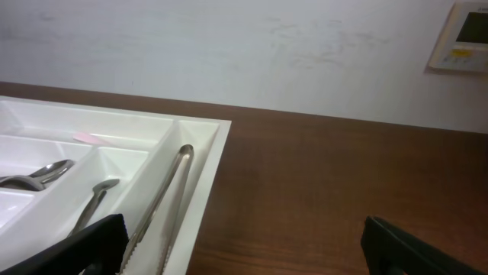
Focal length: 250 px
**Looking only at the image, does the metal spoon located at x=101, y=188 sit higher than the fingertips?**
yes

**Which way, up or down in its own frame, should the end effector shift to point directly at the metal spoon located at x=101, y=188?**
down

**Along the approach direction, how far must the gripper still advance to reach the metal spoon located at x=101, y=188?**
20.7 centimetres

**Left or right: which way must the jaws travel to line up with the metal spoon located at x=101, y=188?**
left

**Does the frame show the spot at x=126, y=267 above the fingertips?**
no

